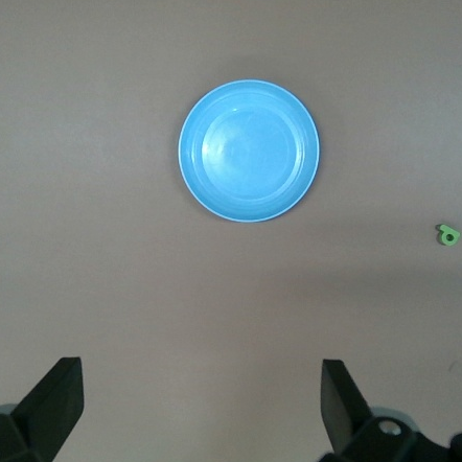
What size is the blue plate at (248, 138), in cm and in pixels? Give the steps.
Physical size ≈ 19.9 cm
Opposite edges: (249, 79), (249, 221)
Apparent size = 221 - 79 = 142 px
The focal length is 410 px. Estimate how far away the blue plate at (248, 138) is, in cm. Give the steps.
Distance = focal length · physical size / apparent size = 410 · 19.9 / 142 = 57.5 cm
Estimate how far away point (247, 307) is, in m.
0.63
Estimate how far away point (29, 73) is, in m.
0.60
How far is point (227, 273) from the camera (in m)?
0.62
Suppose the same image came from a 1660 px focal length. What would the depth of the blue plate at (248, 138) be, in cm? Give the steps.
Distance = focal length · physical size / apparent size = 1660 · 19.9 / 142 = 232.6 cm
